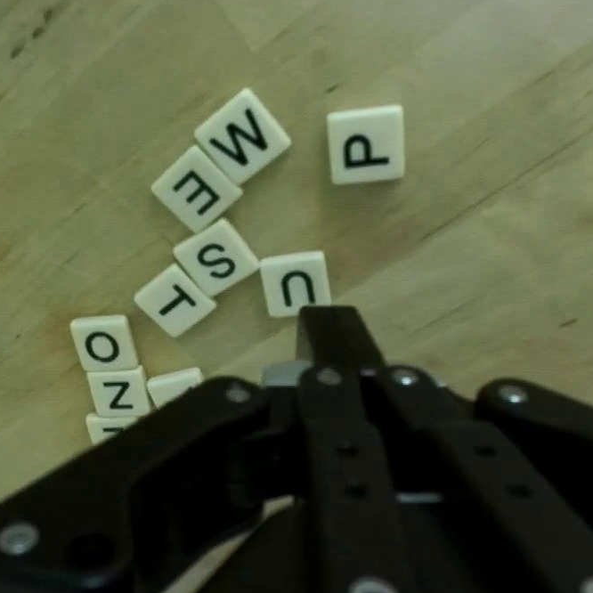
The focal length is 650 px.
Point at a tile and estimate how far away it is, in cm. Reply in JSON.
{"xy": [243, 138], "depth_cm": 17.0}
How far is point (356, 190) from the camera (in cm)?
17.7
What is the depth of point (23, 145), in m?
0.183
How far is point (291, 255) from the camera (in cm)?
18.9
